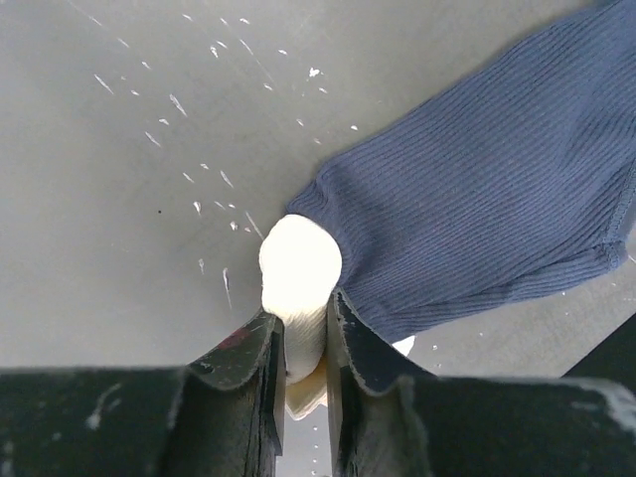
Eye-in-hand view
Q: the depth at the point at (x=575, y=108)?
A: 128 mm
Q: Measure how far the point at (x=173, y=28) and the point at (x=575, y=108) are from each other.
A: 127 mm
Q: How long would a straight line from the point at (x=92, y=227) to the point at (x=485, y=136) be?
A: 132 mm
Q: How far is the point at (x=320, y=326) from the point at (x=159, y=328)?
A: 68 mm
